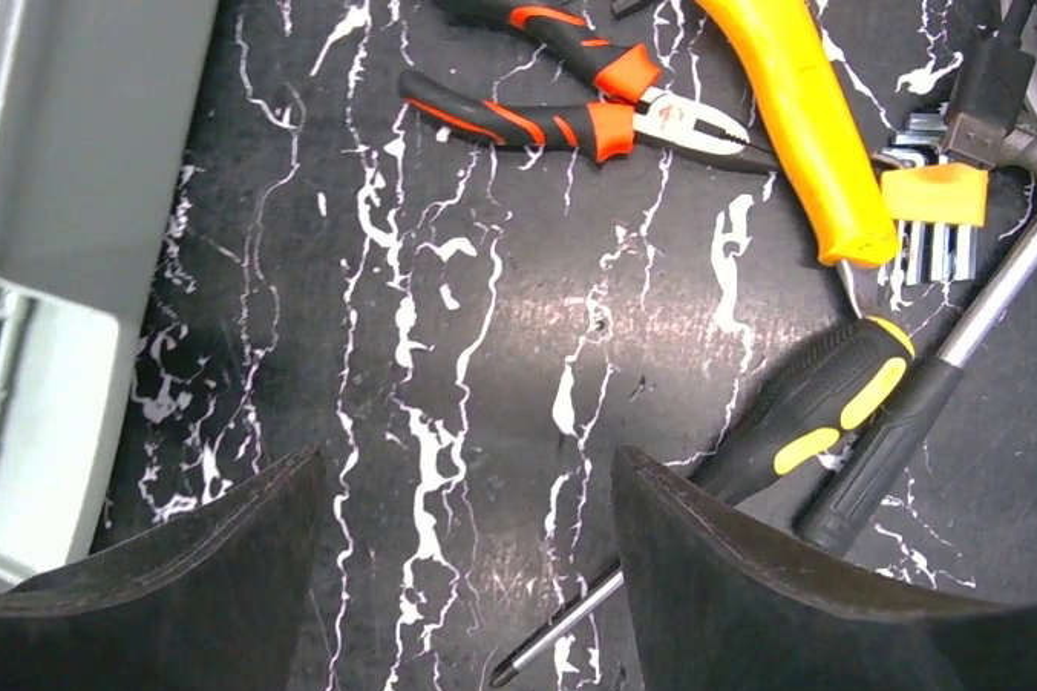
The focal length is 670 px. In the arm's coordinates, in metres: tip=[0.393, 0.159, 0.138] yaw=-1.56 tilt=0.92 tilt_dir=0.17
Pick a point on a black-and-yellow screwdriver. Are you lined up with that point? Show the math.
Black-and-yellow screwdriver: at (804, 415)
Going straight down, the gripper lands at: (528, 429)
Offset right in the picture ≈ 0.098 m
Offset up in the picture ≈ 0.006 m
Picture right, in the arm's axes = (cos(yaw), sin(yaw)) = (cos(-1.56), sin(-1.56)) = (0.011, -1.000)
Picture up, in the arm's axes = (-sin(yaw), cos(yaw)) = (1.000, 0.011)
Move = offset right × picture right + offset up × picture up = 0.098 × (0.011, -1.000) + 0.006 × (1.000, 0.011) = (0.007, -0.098) m
New position = tip + move = (0.393, 0.159) + (0.007, -0.098) = (0.400, 0.061) m
Length of the move = √(0.007² + (-0.098)²) = 0.098 m
Lined up (within 0.02 m)? 0.098 ≥ 0.02, so no
